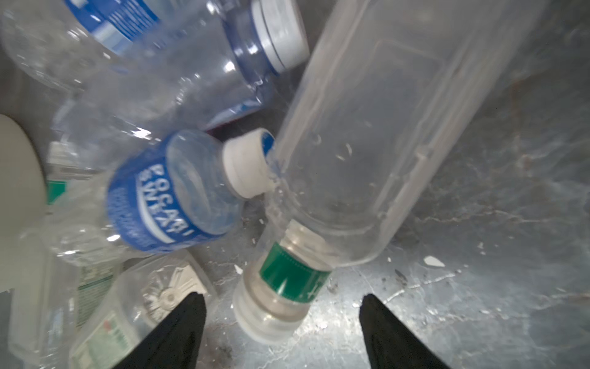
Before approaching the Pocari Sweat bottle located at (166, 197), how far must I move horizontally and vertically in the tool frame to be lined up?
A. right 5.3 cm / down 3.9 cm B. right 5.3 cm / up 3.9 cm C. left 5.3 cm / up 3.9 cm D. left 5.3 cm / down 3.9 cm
C
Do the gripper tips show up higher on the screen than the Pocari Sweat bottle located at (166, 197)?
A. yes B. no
B
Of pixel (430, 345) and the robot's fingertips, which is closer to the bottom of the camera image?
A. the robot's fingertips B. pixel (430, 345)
B
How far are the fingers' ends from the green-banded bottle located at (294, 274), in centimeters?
1.6 cm
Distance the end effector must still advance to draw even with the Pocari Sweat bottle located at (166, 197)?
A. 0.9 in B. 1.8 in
A
